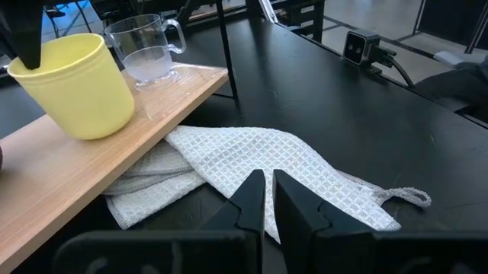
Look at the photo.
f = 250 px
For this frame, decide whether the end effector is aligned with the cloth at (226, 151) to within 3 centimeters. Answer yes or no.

No.

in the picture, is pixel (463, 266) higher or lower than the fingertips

Lower.

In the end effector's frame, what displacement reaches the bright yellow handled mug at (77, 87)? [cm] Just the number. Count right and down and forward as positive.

[-17.4, -2.2, 14.3]

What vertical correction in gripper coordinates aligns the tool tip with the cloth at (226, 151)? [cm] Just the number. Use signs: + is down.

4.8

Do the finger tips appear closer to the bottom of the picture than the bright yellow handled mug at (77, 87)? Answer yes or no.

Yes.

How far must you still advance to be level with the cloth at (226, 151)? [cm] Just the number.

14.8

